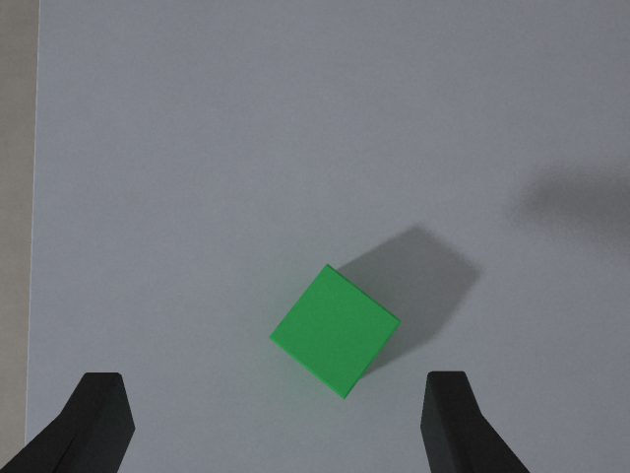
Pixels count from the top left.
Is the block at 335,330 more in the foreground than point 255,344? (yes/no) yes
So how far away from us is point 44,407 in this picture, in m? approximately 0.236 meters
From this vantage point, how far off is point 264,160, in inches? approximately 10.3 inches
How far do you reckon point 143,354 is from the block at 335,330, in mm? approximately 106 millimeters
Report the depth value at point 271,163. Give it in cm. approximately 26.2 centimeters
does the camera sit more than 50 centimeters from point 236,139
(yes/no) no
